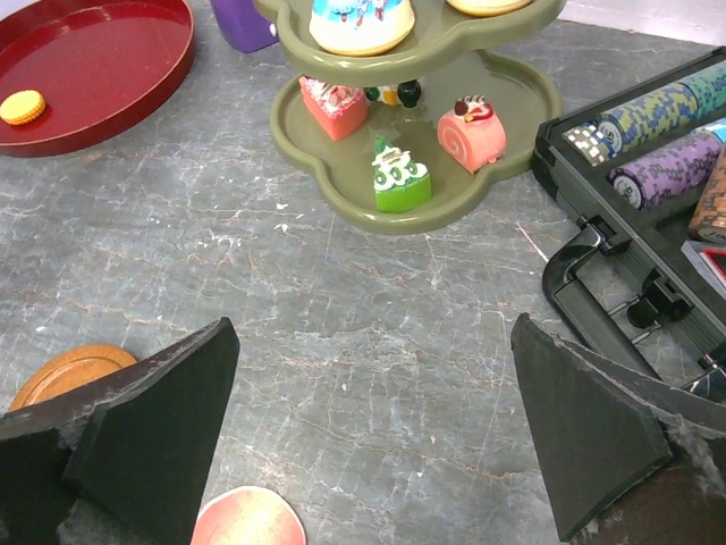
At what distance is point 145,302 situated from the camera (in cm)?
41.7

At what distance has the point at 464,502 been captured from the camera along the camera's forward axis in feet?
1.002

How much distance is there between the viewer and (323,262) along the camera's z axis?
1.356ft

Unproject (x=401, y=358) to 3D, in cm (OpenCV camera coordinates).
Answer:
(2.8, 6.3, 36.0)

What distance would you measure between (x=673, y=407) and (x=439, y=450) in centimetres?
26.2

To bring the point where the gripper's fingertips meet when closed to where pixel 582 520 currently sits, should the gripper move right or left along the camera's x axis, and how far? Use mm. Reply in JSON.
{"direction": "right", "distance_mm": 41}

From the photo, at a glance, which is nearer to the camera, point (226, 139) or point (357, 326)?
point (357, 326)

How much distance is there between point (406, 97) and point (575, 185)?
0.597 ft

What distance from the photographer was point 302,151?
46.6 centimetres

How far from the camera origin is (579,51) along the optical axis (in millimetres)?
509

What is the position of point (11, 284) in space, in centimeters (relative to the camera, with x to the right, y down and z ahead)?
(-31.6, 1.1, 44.8)

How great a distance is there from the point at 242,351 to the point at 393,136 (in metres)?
0.245

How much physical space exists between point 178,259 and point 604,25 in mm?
509

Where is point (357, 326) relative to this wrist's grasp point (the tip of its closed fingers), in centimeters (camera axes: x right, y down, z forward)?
(-0.7, 2.4, 22.9)

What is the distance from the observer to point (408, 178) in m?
0.400

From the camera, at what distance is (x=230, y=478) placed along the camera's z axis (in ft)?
1.091

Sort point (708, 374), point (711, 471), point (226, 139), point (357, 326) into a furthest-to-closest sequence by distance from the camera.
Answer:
point (226, 139) → point (357, 326) → point (708, 374) → point (711, 471)

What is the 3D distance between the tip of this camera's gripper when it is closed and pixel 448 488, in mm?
208

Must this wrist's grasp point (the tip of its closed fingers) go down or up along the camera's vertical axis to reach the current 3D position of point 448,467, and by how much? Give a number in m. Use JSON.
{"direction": "down", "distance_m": 0.110}

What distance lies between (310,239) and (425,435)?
192mm

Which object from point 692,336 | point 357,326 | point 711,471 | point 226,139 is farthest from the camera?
point 226,139

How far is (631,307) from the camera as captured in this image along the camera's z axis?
33.5cm

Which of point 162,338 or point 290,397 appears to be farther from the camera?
point 162,338

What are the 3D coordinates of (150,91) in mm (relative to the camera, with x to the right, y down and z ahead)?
(-226, -192, 526)

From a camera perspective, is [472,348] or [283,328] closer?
[472,348]

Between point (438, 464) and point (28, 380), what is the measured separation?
315mm

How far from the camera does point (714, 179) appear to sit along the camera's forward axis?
0.318m
